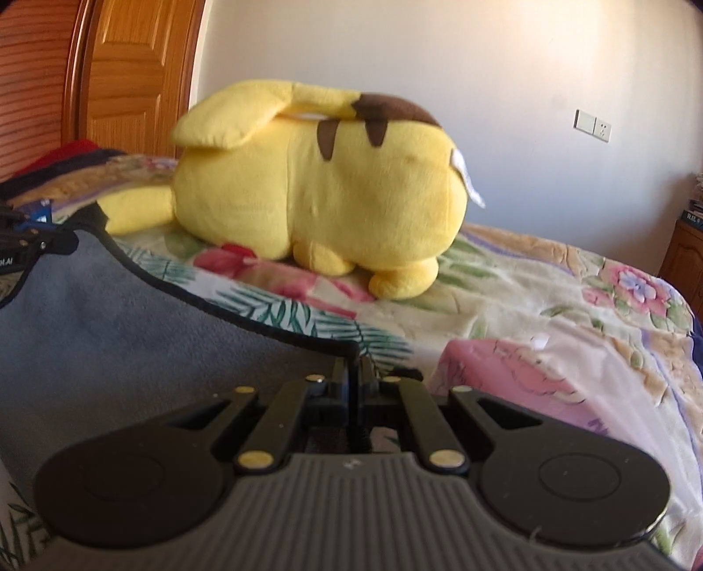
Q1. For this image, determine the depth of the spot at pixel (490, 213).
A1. 49.6 inches

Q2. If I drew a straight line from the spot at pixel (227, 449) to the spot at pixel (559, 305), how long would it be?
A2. 18.6 inches

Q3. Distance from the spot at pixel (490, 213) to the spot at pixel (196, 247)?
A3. 47.6 inches

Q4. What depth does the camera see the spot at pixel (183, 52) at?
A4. 46.7 inches

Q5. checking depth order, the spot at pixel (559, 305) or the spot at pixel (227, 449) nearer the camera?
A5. the spot at pixel (227, 449)

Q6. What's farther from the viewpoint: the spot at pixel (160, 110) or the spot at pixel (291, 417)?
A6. the spot at pixel (160, 110)

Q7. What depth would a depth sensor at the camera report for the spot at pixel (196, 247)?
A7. 14.4 inches

